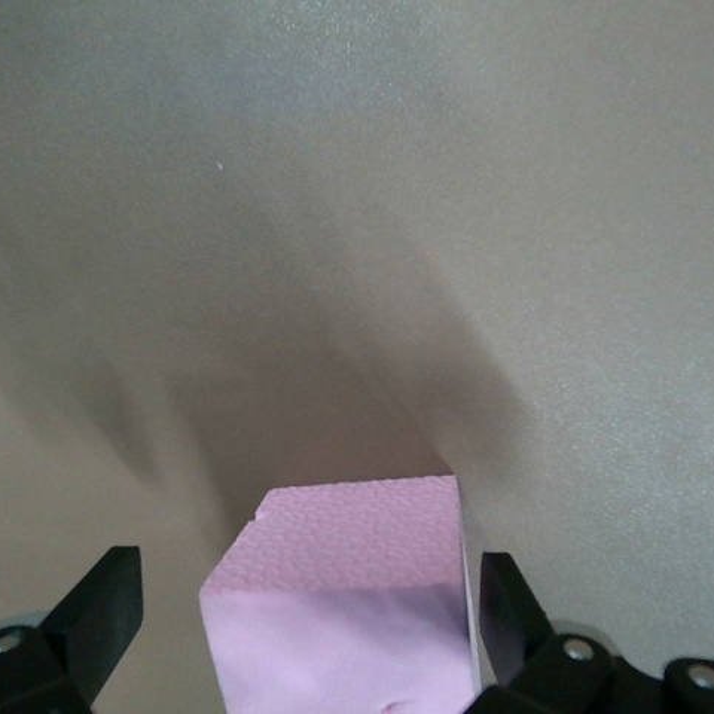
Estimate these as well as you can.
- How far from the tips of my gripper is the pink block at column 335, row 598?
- 0.041 m
